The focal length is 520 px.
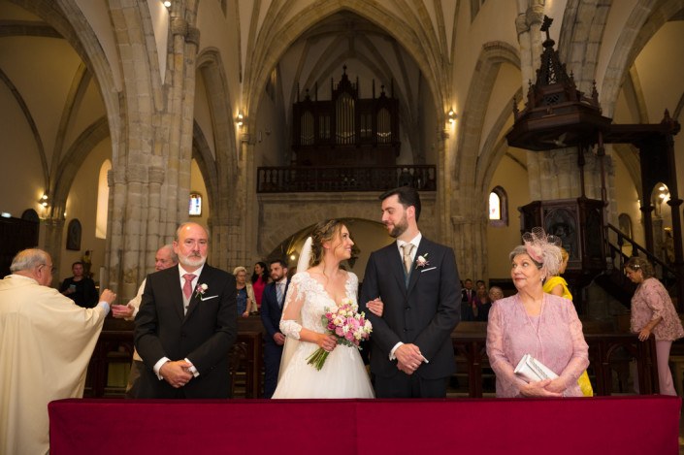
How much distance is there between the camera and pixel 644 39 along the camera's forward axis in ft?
32.0

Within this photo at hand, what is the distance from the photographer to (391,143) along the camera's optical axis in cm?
2061

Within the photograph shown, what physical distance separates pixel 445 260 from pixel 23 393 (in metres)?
2.73

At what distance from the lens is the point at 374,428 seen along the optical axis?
2.02m

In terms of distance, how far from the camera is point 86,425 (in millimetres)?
2035

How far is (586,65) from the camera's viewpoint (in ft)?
26.1

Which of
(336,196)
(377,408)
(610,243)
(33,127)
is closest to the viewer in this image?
(377,408)

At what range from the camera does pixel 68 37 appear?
32.6 feet

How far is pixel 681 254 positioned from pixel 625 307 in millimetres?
1210

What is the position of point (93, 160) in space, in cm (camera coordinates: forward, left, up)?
(1669, 790, 213)

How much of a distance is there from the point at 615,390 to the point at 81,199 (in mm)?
15311

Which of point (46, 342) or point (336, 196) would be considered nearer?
point (46, 342)

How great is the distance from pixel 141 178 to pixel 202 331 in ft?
21.2

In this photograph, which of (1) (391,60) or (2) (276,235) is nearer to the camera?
(2) (276,235)

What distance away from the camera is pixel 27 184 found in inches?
560

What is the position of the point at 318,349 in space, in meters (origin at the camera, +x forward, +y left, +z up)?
(2.95, 0.13, -0.69)

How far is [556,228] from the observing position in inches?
278

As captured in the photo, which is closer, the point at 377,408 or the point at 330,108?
the point at 377,408

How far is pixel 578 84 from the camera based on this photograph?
26.0ft

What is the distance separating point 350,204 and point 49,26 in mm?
9353

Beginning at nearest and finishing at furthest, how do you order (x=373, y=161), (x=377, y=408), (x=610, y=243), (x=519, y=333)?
(x=377, y=408), (x=519, y=333), (x=610, y=243), (x=373, y=161)

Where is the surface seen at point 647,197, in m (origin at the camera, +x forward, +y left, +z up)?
(8.48, -4.94, 0.49)

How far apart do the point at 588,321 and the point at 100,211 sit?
15.8 metres
